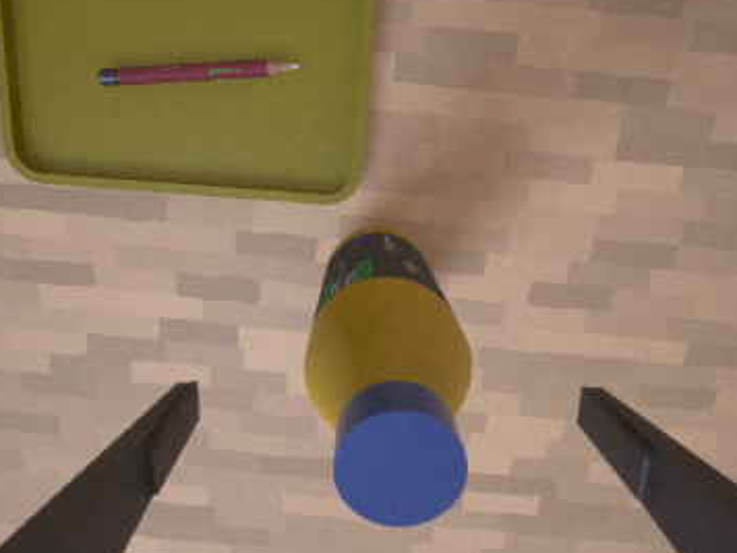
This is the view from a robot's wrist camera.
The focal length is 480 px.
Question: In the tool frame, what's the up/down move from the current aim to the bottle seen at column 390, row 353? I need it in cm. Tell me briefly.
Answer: 1.2 cm up relative to the gripper axis.

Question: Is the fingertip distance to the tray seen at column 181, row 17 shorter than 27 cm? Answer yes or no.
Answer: Yes

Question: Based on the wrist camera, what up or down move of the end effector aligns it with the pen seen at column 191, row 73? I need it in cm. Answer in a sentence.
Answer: Shift 9.6 cm up to line up.

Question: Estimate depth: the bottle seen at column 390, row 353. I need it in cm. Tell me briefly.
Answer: Approximately 12.5 cm.

